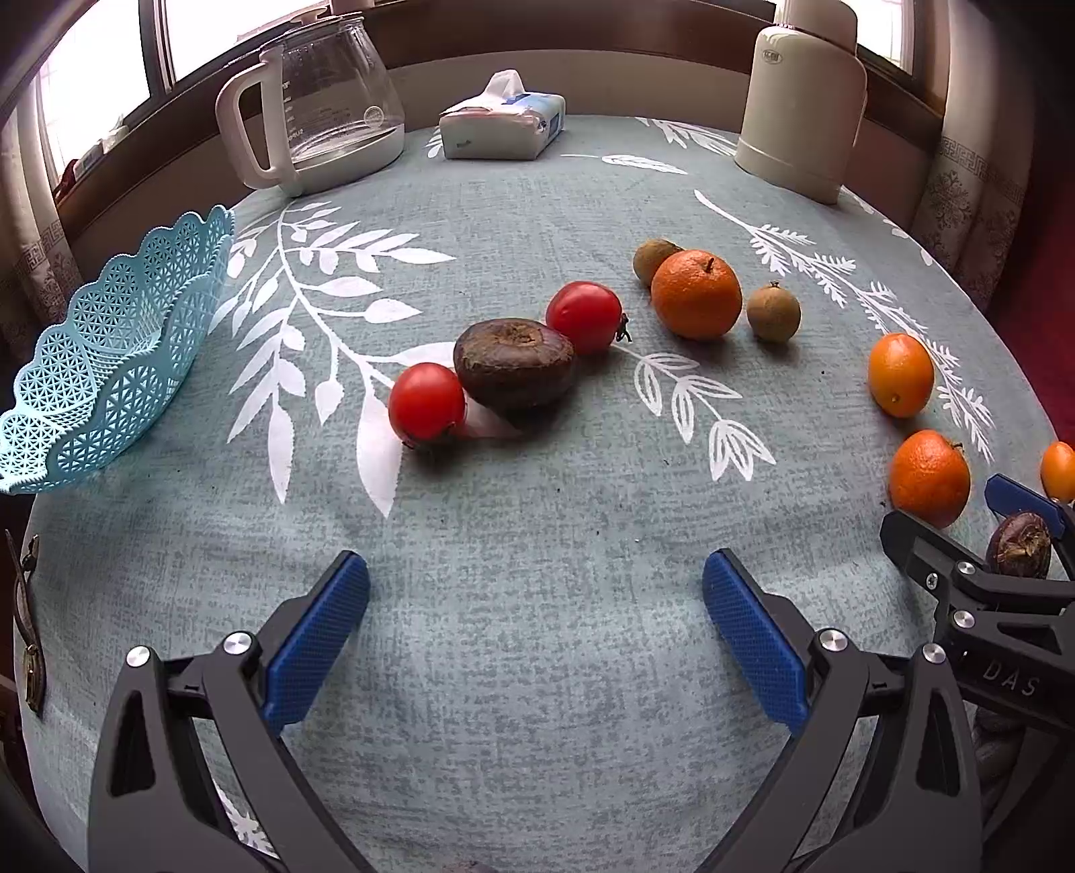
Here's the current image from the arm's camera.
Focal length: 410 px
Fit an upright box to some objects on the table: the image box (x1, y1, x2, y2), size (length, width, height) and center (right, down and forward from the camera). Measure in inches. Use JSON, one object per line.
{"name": "red cherry tomato", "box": [388, 363, 466, 447], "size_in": [1.0, 0.9, 0.9], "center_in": [-1.4, -0.3, 5.1]}

